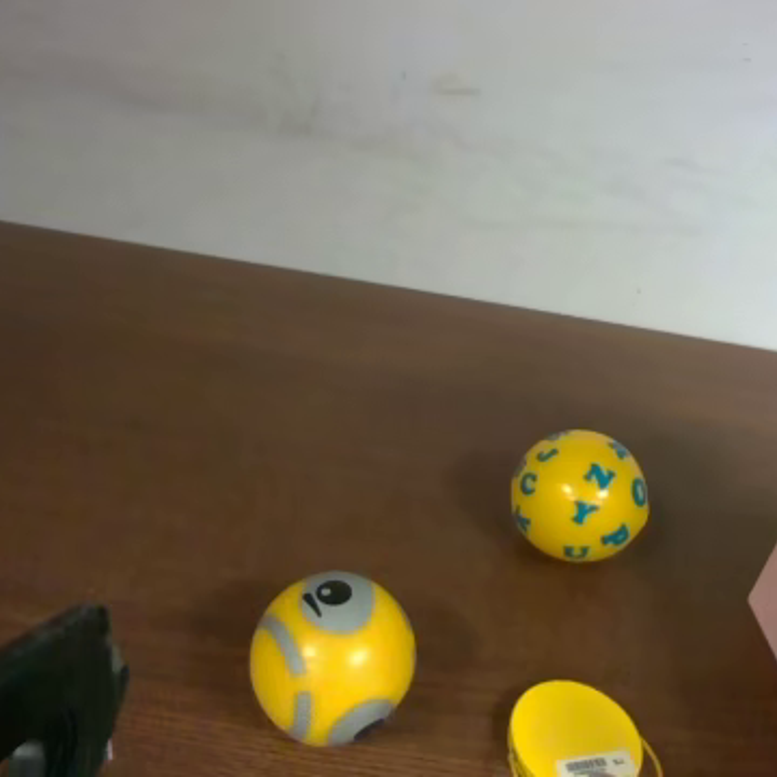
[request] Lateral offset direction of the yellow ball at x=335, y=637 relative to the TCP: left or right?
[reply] Left
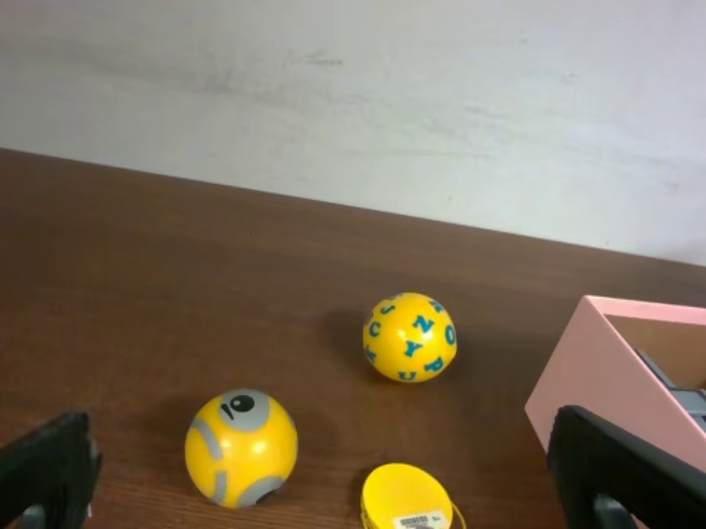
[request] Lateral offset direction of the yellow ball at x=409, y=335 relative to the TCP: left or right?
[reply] Right
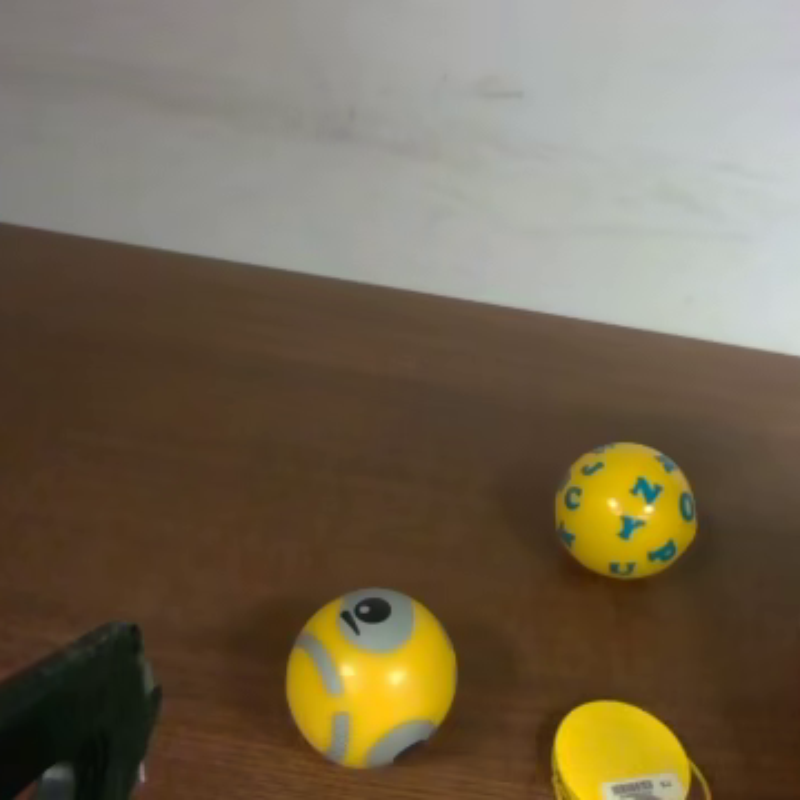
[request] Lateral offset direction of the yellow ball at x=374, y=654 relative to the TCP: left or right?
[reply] Left
